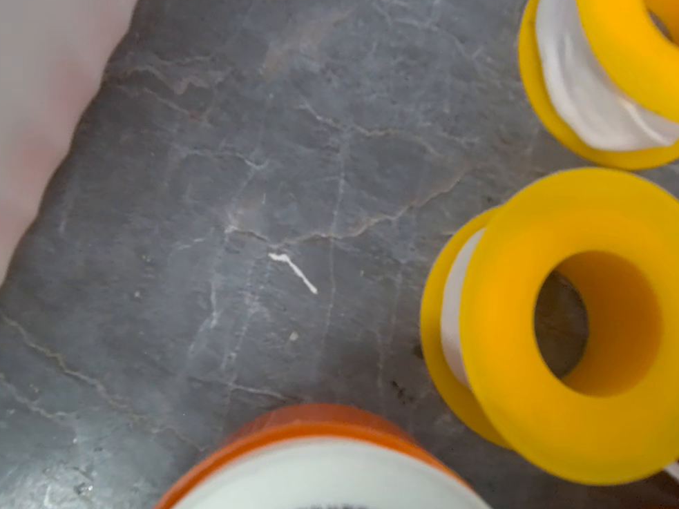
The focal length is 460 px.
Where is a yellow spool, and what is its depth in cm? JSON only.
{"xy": [606, 424], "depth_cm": 9.1}
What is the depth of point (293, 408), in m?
0.110
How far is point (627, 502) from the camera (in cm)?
11.4
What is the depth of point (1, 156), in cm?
8.2
